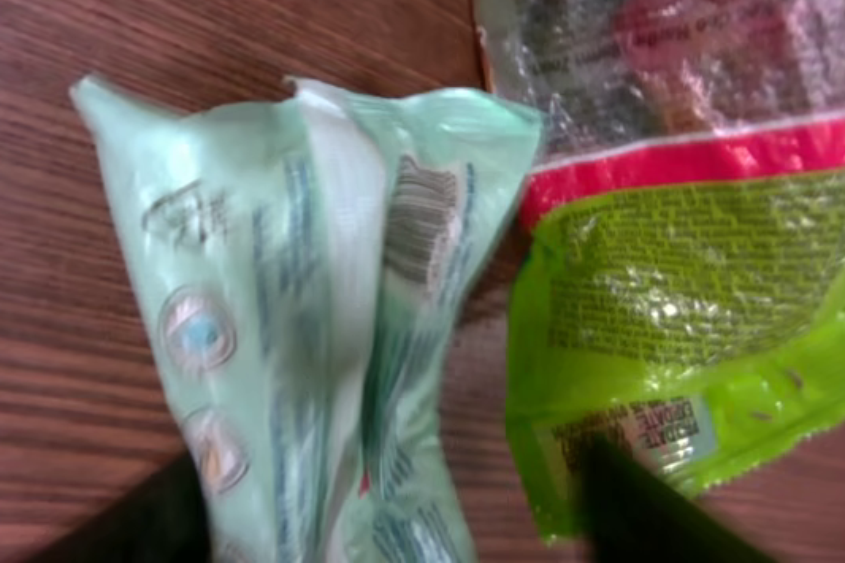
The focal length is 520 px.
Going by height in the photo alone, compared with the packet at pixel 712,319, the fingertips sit lower.
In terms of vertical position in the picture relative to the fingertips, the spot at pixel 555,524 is further down.
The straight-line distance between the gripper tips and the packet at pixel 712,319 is 7.0 cm.
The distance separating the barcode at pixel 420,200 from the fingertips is 4.8 cm.
